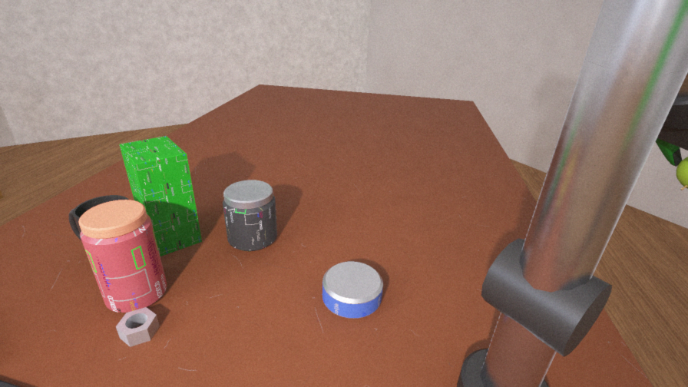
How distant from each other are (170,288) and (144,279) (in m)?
0.063

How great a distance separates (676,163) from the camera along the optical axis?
0.617m

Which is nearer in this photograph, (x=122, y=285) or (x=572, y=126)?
(x=572, y=126)

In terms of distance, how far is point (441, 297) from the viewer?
53.2 cm

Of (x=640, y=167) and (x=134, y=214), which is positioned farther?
(x=134, y=214)

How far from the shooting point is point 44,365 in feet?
1.347

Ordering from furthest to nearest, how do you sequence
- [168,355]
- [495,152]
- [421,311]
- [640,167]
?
[495,152] → [421,311] → [168,355] → [640,167]

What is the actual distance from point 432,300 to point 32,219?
720mm

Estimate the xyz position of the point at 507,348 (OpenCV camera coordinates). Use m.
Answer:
(0.150, 0.143, 0.332)

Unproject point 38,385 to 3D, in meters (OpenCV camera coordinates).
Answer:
(-0.329, 0.207, 0.391)

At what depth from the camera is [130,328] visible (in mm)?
456

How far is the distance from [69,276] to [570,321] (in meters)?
0.636

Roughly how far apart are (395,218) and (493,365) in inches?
15.24

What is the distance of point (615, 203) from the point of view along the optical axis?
24.5cm

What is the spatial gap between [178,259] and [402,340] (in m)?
0.372

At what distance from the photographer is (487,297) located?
0.329m

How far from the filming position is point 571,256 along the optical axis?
268 mm

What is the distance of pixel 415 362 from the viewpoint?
435 millimetres

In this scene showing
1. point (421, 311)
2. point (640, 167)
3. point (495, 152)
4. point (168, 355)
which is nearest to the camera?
point (640, 167)

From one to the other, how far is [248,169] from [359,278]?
496 mm

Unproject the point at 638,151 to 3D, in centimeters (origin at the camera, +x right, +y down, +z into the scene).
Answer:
(18.4, -2.6, 22.6)

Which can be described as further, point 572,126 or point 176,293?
point 176,293

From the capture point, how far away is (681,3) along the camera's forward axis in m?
0.187
